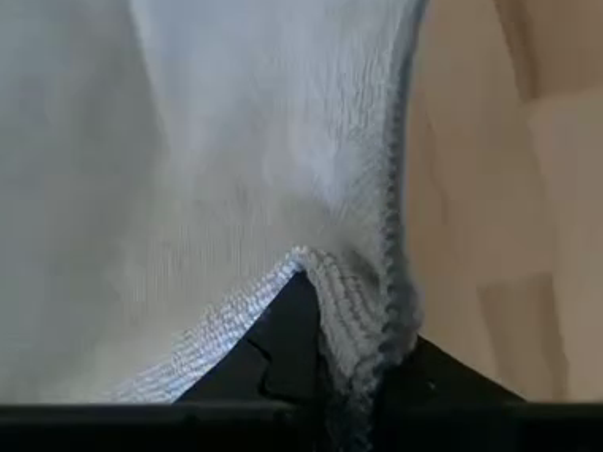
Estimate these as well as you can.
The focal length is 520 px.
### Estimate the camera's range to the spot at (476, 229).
212 millimetres or so.

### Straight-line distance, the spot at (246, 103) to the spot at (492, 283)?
~124 millimetres

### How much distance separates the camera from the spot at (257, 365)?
Its depth is about 67 millimetres.

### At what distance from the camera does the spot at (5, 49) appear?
The spot at (5, 49) sits about 214 millimetres away.

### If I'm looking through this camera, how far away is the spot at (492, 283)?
It's about 211 millimetres away.

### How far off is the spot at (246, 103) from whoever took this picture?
About 210 millimetres.

